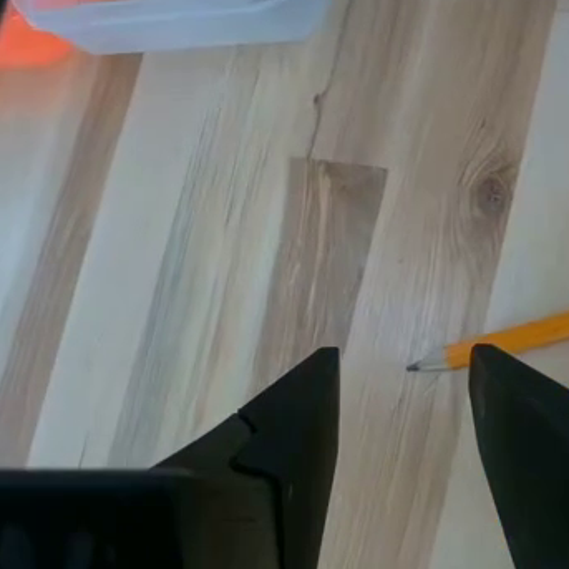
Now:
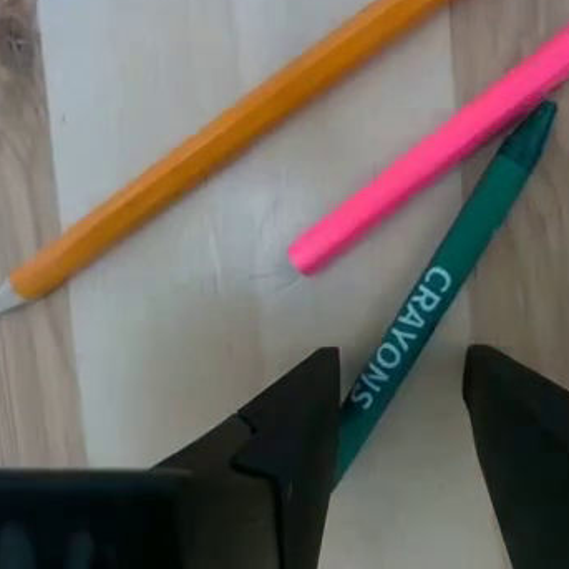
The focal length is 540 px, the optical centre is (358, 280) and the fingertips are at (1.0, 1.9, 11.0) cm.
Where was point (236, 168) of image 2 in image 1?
out of view
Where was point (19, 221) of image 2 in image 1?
[454, 312]
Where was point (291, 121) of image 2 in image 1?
out of view
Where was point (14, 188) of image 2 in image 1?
[459, 289]
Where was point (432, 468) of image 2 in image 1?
out of view
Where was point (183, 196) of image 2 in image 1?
out of view
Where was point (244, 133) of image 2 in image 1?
out of view
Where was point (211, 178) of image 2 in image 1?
out of view
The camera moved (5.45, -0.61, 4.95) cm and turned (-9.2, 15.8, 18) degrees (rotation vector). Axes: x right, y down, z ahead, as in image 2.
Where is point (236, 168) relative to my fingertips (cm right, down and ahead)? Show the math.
In image 1: out of view, so can't triangulate
Depth ≈ 10.8 cm
Right of the camera = (x − centre x) × depth ÷ focal length = (236 − 358) × 10.8 ÷ 540 = -2.4 cm
Down from the camera = (y − centre y) × depth ÷ focal length = (168 − 280) × 10.8 ÷ 540 = -2.2 cm
From the fingertips = (right, down, depth) − fingertips = (-2.4, -2.2, 10.8) − (1.0, 1.9, 11.0) = (-3.4, -4.1, -0.2) cm
Between the fingers? no
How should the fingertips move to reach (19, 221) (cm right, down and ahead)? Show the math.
In image 1: (454, 312)
Lens distortion: small
Without the rotation = (454, 312) rotated by (9.2, -15.8, -18) degrees = (298, 218)
Shift in x = 298 − 19 = 279 px
Pixels from centre = 298 − 358 = -60 px
Depth = (focal length × move right − pixels from centre × move ahead) ÷ shift = (540 × 5.45 − (-60) × 4.95) ÷ 279 = (2943 − (-297)) ÷ 279 = 3240 ÷ 279 = 11.6 cm
Right of the camera = (x − centre x) × depth ÷ focal length = (19 − 358) × 11.6 ÷ 540 = -7.3 cm
Down from the camera = (y − centre y) × depth ÷ focal length = (221 − 280) × 11.6 ÷ 540 = -1.3 cm
From the fingertips = (right, down, depth) − fingertips = (-7.3, -1.3, 11.6) − (1.0, 1.9, 11.0) = (-8.3, -3.2, 0.6) cm
Between the fingers? no
